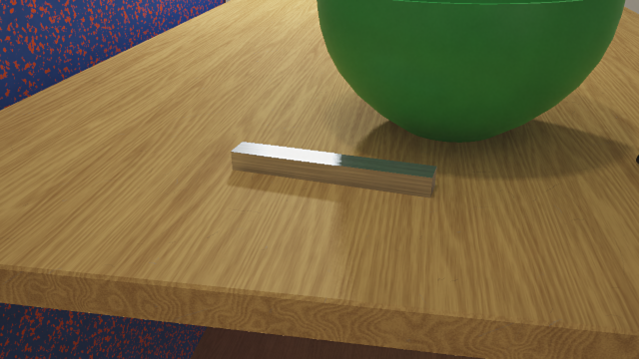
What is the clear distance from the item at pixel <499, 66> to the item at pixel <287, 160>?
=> 0.05 m
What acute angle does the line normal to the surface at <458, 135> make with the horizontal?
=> 53°
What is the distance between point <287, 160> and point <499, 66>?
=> 0.17 m
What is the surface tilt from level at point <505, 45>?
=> 82°
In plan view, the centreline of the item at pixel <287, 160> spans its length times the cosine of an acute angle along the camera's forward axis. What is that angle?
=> 71°
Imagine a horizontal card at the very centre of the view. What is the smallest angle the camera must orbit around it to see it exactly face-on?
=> 64°
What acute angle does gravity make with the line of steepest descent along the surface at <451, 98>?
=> 28°
